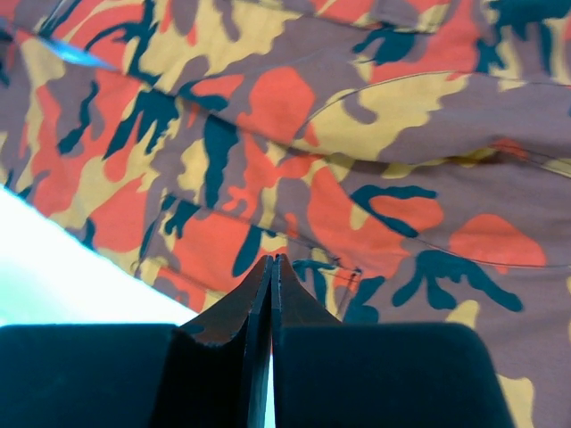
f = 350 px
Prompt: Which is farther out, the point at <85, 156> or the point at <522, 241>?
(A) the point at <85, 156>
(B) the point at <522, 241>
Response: A

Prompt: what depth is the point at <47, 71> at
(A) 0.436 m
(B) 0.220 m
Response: A

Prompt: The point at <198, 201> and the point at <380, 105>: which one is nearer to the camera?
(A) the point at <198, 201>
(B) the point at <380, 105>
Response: B

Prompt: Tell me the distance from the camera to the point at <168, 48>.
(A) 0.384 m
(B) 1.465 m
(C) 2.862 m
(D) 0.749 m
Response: A

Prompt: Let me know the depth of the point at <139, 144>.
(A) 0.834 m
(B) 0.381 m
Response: B

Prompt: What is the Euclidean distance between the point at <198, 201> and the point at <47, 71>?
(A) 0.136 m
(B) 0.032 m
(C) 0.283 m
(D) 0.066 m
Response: C

